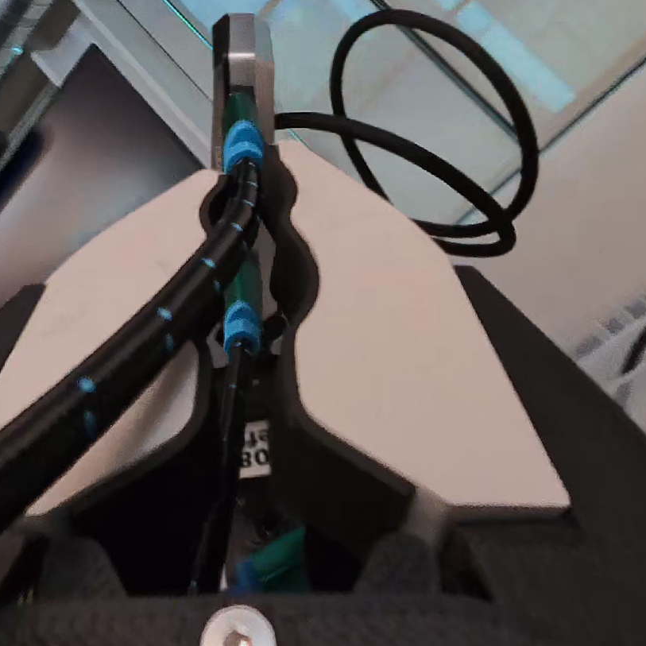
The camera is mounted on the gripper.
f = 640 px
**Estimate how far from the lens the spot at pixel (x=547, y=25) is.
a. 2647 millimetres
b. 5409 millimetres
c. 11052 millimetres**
a

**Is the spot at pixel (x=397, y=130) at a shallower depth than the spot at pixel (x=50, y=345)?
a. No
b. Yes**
a

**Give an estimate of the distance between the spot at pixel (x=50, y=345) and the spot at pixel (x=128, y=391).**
16 millimetres

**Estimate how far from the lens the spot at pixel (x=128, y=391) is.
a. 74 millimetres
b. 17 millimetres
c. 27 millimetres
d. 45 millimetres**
a

